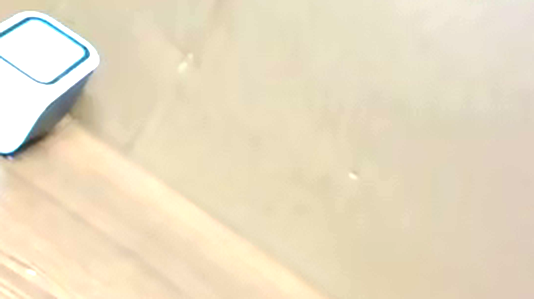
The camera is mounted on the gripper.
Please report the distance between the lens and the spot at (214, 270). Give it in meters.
About 0.568 metres
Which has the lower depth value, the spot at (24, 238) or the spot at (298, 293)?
The spot at (24, 238)
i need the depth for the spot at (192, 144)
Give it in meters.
About 0.665 metres
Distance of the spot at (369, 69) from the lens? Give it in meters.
About 0.622 metres
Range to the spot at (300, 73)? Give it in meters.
About 0.633 metres
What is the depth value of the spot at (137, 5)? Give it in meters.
About 0.644 metres
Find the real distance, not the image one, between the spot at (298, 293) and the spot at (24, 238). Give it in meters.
About 0.287 metres
